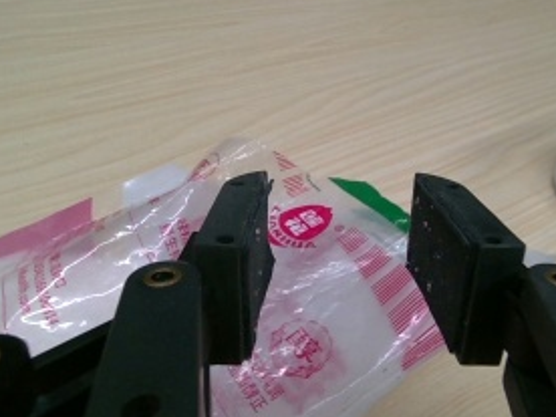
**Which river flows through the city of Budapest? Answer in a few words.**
The Danube

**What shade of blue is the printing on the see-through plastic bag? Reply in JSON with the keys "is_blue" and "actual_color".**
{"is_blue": false, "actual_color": "pinkish red"}

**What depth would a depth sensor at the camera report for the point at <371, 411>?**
16.8 centimetres

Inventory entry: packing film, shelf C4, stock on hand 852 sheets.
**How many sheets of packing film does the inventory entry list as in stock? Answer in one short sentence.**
The entry lists 852 sheets in stock.

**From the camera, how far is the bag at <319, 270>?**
16.8 centimetres

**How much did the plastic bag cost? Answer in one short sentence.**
The photo doesn't show what the bag cost, so I can't tell.

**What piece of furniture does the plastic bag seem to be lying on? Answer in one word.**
Table

